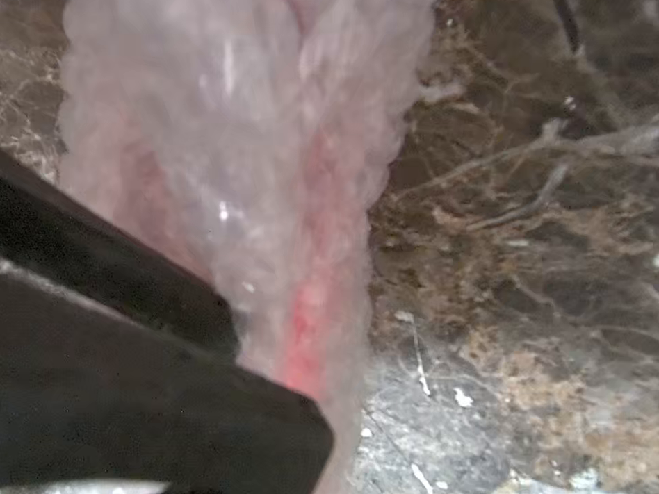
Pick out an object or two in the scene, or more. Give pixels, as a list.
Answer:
- bubble wrap [236, 94]

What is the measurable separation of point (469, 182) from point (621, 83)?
0.121 ft

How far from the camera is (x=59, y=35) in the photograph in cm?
13.8

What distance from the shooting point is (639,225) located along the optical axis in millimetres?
128

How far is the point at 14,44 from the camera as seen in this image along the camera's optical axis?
5.50 inches

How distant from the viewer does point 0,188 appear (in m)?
0.054

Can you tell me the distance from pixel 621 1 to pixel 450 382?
9.4cm

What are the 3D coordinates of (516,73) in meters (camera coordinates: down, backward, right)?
(-0.038, -0.127, 0.044)

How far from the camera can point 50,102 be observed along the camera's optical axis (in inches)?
5.54

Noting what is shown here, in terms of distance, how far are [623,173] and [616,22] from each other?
3.2 cm

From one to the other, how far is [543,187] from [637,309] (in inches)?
1.45

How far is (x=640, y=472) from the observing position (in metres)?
0.136

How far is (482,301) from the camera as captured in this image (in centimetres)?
13.5

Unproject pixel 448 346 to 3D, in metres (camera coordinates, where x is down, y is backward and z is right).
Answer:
(0.027, -0.137, 0.032)

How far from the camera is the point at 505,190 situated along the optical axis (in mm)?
131
